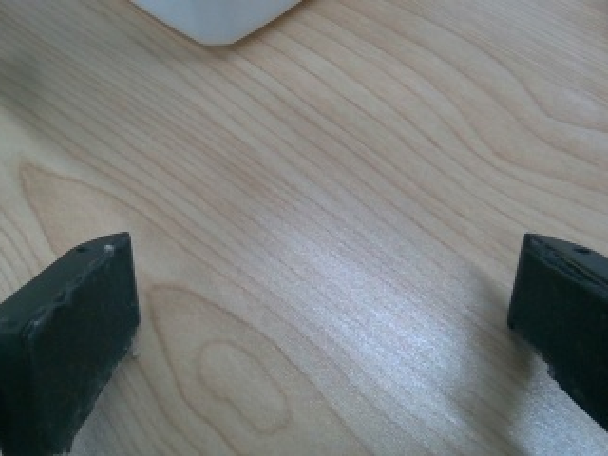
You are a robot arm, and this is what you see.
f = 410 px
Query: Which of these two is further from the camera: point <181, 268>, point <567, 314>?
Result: point <181, 268>
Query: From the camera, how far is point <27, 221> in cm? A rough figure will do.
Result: 11
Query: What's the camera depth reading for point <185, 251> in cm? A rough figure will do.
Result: 11
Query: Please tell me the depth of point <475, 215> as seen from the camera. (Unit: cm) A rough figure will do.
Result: 12
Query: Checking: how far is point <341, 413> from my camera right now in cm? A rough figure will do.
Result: 9
